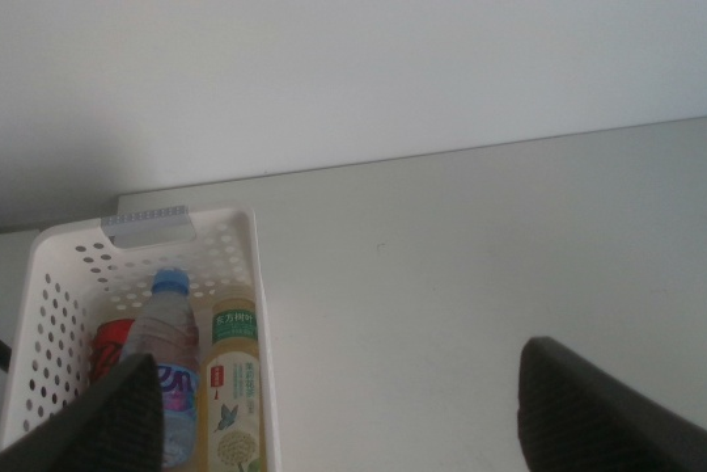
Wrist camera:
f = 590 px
In the photo, the blue cap at [170, 277] is found to the left of the gripper.
Measured sideways from the fingers, the position of the bottle at [164, 328] is 0.137 m left.
The remaining forward travel before the fingers are even with the bottle at [164, 328] is 0.327 m.
The axial distance from the jaws to the blue cap at [170, 277] is 0.384 m.
